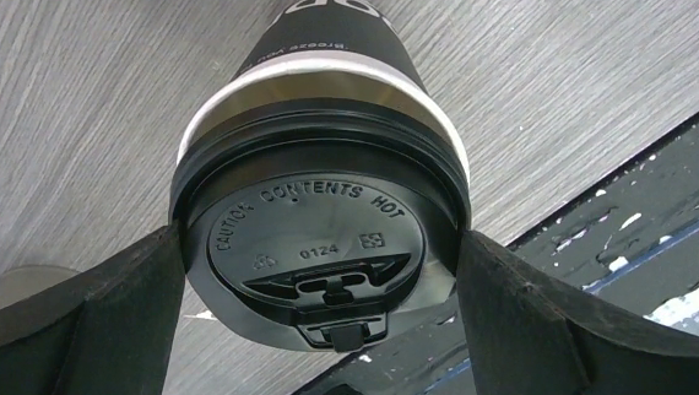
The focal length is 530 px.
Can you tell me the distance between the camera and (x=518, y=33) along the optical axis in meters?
0.242

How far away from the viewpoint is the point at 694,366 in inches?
2.10

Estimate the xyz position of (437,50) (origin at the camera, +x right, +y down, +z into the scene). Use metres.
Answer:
(0.041, -0.069, 0.247)

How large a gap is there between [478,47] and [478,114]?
0.036 meters

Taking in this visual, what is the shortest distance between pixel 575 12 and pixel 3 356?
0.811ft

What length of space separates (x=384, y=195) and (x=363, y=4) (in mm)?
121

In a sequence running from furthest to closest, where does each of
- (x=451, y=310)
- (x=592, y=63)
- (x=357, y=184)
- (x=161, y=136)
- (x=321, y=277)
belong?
1. (x=451, y=310)
2. (x=161, y=136)
3. (x=592, y=63)
4. (x=321, y=277)
5. (x=357, y=184)

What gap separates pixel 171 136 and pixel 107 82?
41mm

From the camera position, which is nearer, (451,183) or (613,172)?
(451,183)

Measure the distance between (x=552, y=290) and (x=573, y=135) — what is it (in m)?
0.200

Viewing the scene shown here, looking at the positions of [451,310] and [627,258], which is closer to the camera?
[627,258]

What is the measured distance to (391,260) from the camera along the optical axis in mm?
145

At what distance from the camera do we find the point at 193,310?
0.361 metres

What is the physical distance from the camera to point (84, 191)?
0.981 ft

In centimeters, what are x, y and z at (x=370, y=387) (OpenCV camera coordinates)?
(1.6, 14.3, 41.0)

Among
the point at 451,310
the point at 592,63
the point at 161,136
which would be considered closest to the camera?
the point at 592,63

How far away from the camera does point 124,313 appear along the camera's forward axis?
10.1 centimetres

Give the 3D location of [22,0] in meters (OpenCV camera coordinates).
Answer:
(-0.151, -0.091, 0.232)

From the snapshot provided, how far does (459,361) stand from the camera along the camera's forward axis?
1.276 feet

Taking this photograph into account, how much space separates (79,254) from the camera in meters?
0.330

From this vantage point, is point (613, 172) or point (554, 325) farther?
point (613, 172)

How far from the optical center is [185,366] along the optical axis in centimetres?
40.0

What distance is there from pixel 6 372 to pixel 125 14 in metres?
0.211
